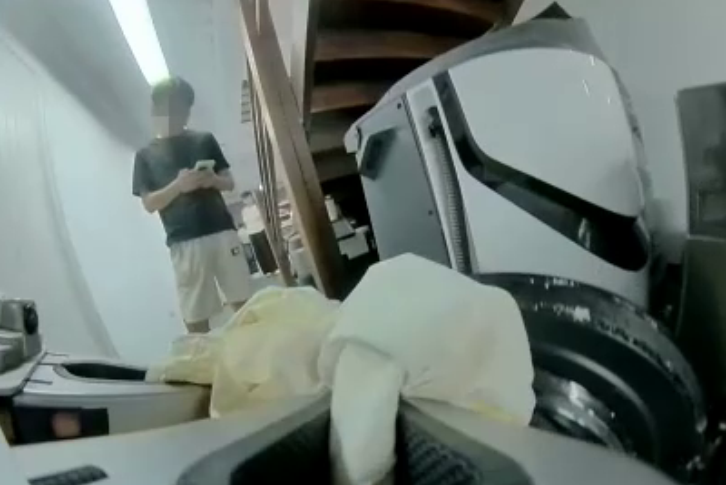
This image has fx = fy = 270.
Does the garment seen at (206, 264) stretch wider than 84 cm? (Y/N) N.
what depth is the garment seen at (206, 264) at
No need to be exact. The camera is 122 cm from the garment seen at (206, 264).
